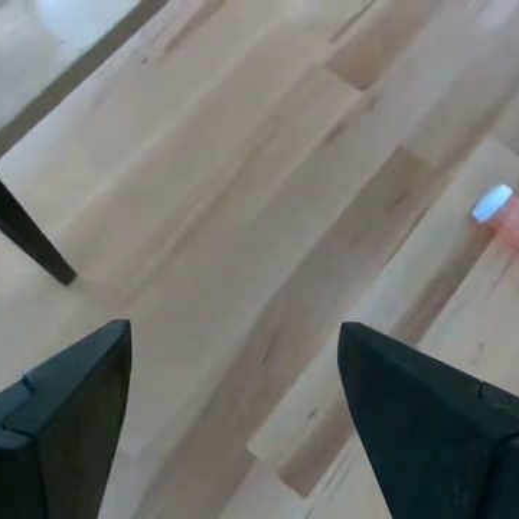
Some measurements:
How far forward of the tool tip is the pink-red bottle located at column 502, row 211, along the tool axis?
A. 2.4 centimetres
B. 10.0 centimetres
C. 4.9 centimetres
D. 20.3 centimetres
D. 20.3 centimetres

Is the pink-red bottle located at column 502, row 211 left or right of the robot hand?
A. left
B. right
B. right

